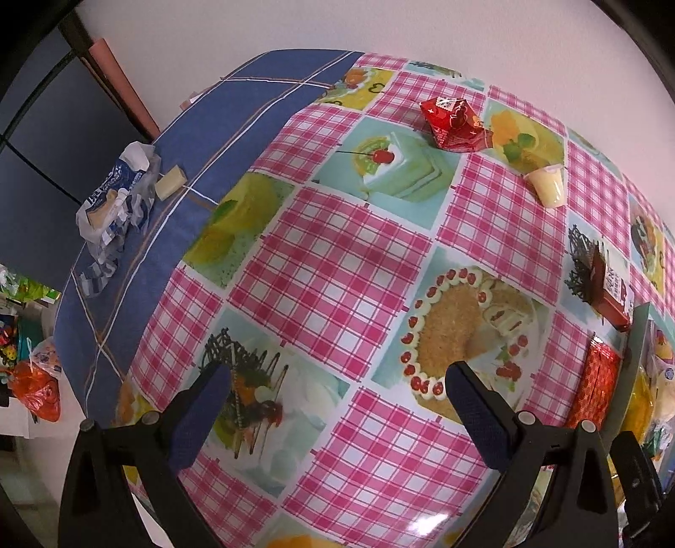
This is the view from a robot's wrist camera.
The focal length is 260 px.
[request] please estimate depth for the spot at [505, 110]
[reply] 21.6 centimetres
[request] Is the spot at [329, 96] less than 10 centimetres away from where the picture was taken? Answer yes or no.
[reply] no
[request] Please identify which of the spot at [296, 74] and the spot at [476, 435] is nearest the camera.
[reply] the spot at [476, 435]
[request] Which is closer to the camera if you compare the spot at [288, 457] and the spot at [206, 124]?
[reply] the spot at [288, 457]
